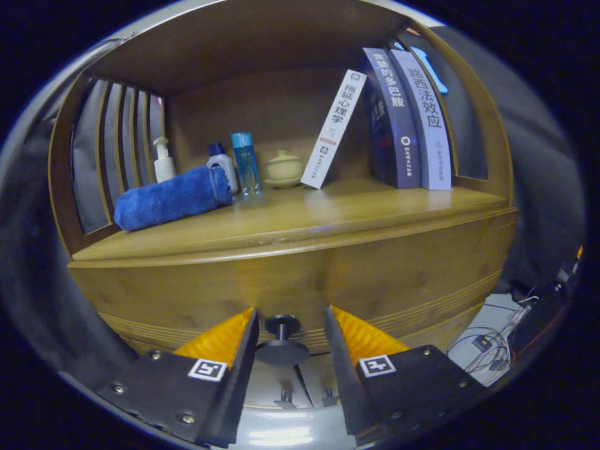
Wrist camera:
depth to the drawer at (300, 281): 13.0 cm
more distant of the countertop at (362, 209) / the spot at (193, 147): the spot at (193, 147)
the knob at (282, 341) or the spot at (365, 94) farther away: the spot at (365, 94)
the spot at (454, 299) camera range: 15.2 cm
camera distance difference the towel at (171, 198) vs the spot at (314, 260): 9.6 cm
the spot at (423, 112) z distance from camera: 18.2 cm
